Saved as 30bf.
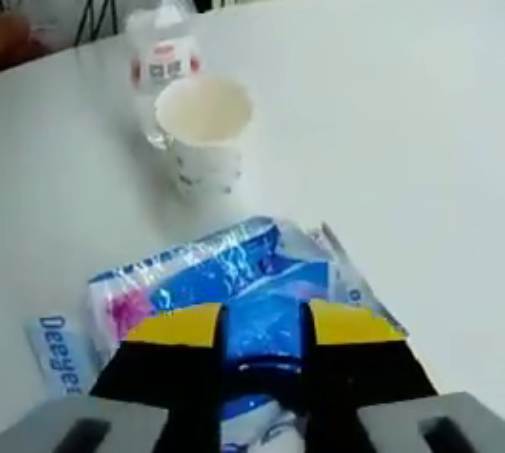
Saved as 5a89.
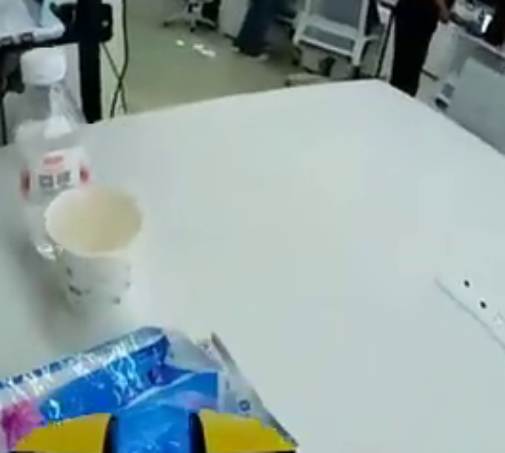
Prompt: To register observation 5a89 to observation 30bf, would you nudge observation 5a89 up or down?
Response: Up.

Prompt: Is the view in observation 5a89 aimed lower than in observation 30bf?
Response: No.

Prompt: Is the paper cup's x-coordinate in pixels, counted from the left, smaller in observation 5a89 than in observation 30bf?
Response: Yes.

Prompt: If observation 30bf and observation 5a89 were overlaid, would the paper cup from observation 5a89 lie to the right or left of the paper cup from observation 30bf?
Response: Left.

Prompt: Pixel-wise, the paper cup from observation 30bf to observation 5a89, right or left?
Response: Left.

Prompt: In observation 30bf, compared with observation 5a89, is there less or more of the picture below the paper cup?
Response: More.

